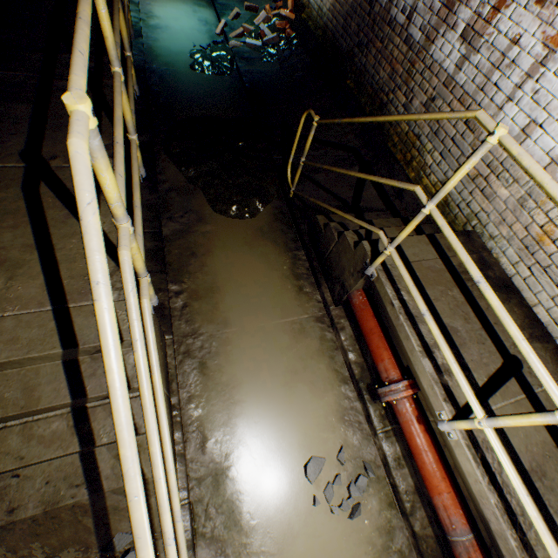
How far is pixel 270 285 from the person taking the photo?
10.6ft

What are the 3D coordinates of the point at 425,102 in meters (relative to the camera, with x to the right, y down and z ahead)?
(1.74, -2.09, 3.30)

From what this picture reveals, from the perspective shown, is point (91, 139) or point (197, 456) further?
point (197, 456)

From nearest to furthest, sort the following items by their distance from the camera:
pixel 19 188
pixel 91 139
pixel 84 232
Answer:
pixel 84 232
pixel 91 139
pixel 19 188

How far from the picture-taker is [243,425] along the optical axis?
8.06ft

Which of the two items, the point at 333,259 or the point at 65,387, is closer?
the point at 65,387

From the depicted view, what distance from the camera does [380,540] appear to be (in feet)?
7.43

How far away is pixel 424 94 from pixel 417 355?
3094 millimetres

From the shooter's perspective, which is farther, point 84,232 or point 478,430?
point 478,430

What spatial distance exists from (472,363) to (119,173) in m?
2.64

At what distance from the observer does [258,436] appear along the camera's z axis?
244cm

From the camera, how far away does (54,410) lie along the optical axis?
1.68 m

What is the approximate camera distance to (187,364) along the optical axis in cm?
261

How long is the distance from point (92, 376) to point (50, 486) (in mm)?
678

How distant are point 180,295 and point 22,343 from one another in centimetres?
145

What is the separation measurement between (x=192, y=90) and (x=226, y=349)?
180 inches

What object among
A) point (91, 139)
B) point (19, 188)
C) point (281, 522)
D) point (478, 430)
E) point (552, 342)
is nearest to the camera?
point (91, 139)

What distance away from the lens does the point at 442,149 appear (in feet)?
10.4

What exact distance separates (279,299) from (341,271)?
2.49 feet

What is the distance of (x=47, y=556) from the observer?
5.32 feet

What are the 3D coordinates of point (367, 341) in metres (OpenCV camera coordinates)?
(0.84, 0.59, 2.64)

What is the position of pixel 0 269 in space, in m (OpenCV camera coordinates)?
(-1.71, -0.06, 1.71)

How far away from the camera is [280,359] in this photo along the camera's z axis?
2820mm
